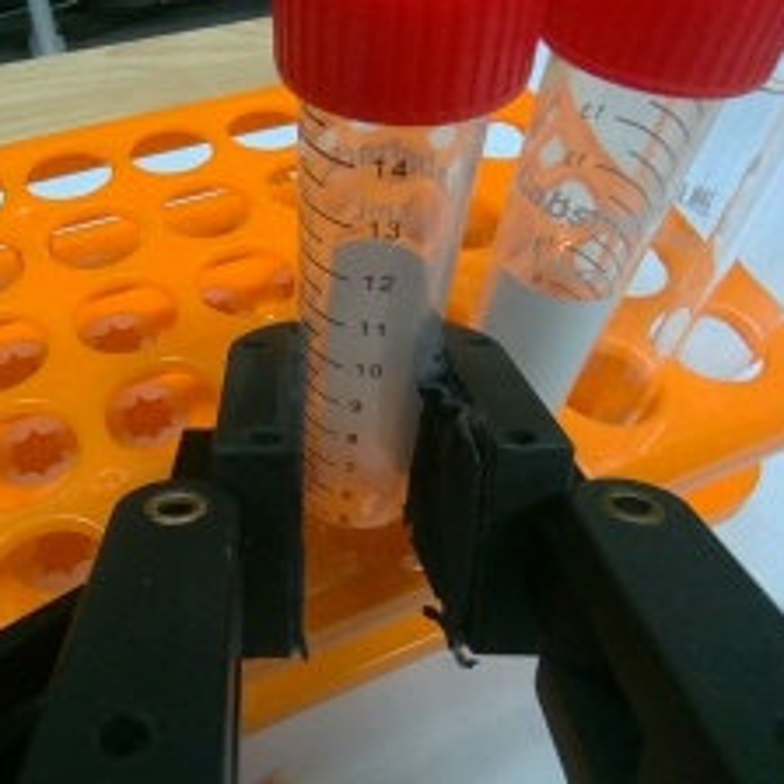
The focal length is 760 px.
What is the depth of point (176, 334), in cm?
13.0
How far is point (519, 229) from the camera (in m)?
0.071
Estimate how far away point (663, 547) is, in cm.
6.5
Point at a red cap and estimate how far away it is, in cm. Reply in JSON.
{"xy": [407, 22], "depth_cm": 4.5}
